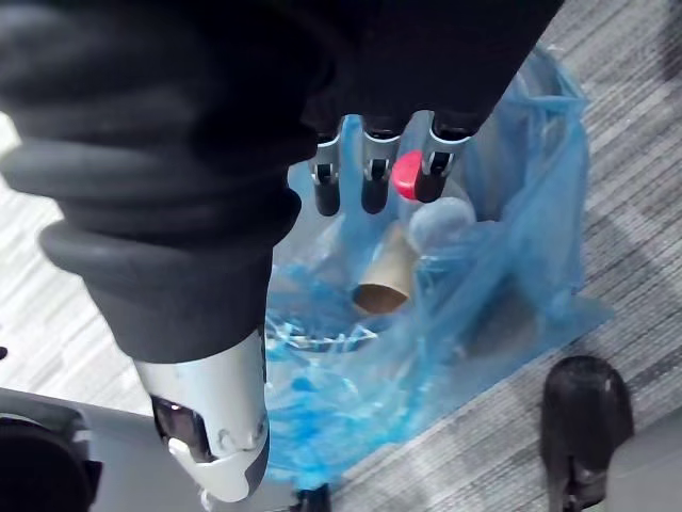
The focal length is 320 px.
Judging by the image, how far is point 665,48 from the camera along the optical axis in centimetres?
41.2

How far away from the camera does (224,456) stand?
0.289 ft

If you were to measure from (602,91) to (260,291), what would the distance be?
0.569 meters

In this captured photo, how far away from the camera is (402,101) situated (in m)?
0.066

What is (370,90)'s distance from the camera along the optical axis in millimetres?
61

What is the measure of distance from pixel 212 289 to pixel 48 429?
0.165 meters

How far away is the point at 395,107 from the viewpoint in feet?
0.221

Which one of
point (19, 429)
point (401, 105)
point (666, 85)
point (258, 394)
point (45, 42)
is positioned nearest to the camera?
point (45, 42)

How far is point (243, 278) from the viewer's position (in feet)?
0.209

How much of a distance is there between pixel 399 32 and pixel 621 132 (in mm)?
521

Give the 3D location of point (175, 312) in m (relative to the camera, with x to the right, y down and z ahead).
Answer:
(-0.031, 0.009, 0.063)

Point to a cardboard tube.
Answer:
[385, 281]

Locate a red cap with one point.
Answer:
(407, 176)

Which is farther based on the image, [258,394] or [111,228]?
[258,394]

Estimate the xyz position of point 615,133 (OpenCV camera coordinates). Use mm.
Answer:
(357, -169, 412)

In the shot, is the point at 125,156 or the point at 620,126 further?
the point at 620,126

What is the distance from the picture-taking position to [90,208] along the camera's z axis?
0.162ft

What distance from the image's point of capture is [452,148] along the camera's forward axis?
0.127 metres
